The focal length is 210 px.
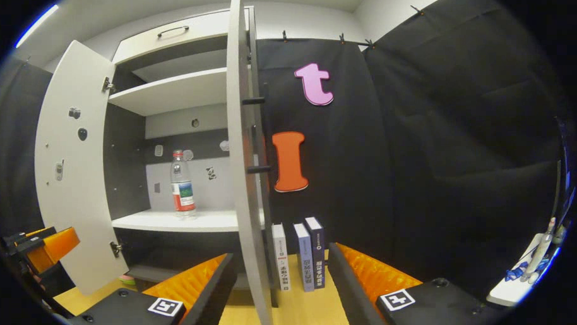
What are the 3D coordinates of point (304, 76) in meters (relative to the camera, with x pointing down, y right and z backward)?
(-0.534, 0.094, -1.015)

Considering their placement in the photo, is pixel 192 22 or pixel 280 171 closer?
pixel 192 22

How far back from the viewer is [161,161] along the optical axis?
72.5cm

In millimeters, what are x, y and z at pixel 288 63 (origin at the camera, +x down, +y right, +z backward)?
(-629, 7, -1013)

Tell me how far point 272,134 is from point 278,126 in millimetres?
55

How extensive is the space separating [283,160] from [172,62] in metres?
0.68

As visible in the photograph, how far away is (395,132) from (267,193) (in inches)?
32.78

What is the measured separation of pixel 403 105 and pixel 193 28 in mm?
1010

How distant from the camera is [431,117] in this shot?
74.5cm

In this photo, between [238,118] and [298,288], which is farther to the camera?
[298,288]

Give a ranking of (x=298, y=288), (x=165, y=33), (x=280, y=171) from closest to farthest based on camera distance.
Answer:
(x=165, y=33)
(x=298, y=288)
(x=280, y=171)

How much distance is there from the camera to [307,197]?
3.135 ft

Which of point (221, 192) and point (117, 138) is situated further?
point (221, 192)

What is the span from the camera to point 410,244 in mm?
836

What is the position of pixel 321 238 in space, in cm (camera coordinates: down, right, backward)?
(27.9, 11.1, -60.8)

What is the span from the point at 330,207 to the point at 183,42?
999 mm

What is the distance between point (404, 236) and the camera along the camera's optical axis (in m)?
0.88

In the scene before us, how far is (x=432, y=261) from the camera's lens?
0.69m

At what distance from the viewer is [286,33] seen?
3.623ft

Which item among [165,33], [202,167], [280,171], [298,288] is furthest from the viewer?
[280,171]

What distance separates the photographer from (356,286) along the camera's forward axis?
84 millimetres

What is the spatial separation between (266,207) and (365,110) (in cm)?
85.5

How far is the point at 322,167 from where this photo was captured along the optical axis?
975 millimetres
